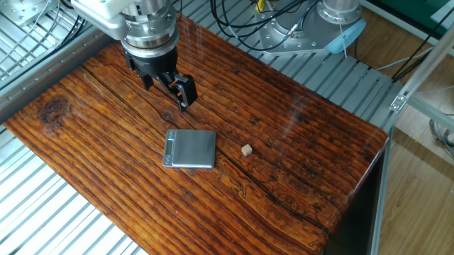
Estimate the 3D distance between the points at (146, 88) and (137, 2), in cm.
25.2
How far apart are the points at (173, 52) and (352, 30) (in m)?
0.531
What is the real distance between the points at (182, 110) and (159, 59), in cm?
14.0
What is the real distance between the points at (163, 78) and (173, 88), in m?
0.025
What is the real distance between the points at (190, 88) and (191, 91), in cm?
0.6
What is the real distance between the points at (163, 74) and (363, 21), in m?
0.581
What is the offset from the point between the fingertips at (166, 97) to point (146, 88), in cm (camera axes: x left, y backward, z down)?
4.1, -0.5, -1.9
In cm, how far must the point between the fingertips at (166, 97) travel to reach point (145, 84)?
4.7
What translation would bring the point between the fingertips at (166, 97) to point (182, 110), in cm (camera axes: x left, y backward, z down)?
-3.5, 2.3, 2.8
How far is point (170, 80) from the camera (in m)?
0.554
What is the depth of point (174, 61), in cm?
54.0
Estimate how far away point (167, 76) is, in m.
0.549
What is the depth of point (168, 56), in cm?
51.5
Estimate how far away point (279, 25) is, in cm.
100.5
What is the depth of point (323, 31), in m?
0.871
